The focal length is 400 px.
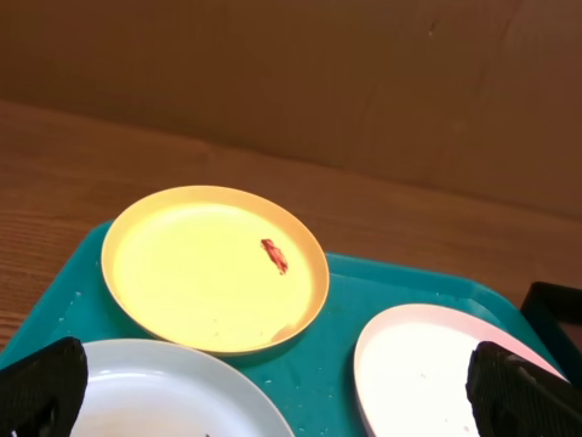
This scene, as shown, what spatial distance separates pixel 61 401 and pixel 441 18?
1.899ft

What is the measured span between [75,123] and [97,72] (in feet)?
0.263

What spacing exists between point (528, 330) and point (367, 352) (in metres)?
0.167

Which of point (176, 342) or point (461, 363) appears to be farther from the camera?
point (461, 363)

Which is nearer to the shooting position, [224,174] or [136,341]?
[136,341]

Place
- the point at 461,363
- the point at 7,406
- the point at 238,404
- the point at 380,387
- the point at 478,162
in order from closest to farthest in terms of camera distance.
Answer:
the point at 7,406 < the point at 238,404 < the point at 380,387 < the point at 461,363 < the point at 478,162

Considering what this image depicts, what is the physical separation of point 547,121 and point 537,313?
1.214 ft

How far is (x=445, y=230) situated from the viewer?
0.538m

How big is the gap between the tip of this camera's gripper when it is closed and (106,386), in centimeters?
18.0

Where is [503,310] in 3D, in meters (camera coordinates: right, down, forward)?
(0.208, 0.090, 0.390)

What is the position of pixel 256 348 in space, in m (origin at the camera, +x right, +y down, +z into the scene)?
(-0.024, 0.089, 0.268)

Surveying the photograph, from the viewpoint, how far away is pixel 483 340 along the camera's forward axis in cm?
34.2

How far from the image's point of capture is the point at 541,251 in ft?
1.819

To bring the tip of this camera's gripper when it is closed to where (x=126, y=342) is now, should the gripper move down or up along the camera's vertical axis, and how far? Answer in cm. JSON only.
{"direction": "down", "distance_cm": 4.3}

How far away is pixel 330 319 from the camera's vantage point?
1.098 ft

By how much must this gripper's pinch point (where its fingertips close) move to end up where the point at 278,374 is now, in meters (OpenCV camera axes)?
(-0.005, 0.075, 0.181)

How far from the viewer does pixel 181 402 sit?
9.23 inches

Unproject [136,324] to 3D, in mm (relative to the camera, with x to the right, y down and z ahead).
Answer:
(-102, 70, 256)

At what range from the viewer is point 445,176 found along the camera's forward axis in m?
0.649

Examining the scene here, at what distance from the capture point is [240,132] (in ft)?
1.961

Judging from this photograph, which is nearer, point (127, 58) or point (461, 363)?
point (461, 363)

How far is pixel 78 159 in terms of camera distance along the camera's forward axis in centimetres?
45.5

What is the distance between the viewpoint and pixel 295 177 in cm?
56.0

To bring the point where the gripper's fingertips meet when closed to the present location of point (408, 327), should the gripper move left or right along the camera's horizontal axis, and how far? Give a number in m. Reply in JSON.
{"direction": "right", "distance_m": 0.103}

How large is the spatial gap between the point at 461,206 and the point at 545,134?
0.167m

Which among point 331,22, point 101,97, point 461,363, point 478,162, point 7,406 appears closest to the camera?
point 7,406

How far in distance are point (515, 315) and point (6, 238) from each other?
1.512 ft
